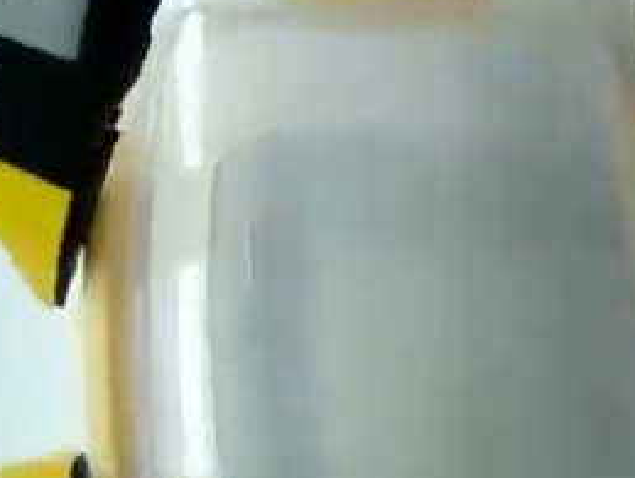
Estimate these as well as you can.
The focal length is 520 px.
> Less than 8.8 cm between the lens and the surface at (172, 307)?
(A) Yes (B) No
B
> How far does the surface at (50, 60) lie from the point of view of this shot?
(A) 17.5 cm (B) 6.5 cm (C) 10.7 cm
B
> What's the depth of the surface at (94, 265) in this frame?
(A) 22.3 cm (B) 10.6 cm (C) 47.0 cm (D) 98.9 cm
B
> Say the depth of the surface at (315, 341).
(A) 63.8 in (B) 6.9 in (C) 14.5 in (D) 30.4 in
B
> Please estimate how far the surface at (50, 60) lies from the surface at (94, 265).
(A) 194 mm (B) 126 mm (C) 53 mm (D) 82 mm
C
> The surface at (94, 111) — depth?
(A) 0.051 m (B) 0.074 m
B
